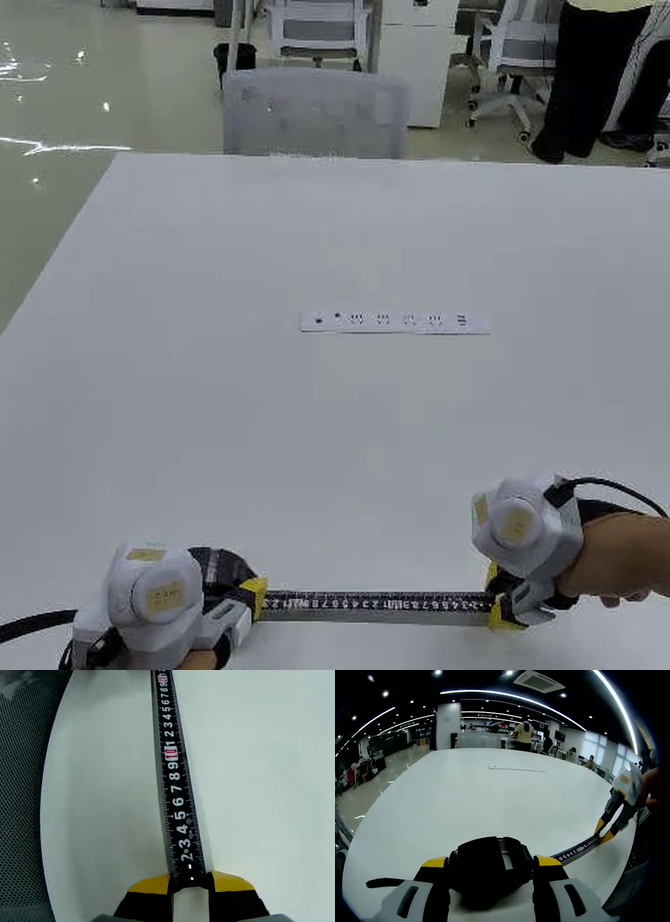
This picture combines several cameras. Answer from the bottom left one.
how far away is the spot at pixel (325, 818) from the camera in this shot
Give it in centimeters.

11.8 cm.

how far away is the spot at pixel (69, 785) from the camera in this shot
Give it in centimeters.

16.7 cm.

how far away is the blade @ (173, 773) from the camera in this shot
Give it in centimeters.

13.7 cm.

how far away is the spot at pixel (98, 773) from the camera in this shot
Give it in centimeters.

16.4 cm.

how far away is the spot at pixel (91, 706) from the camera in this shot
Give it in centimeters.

19.2 cm.

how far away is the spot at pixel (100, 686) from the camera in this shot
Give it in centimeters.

20.1 cm.

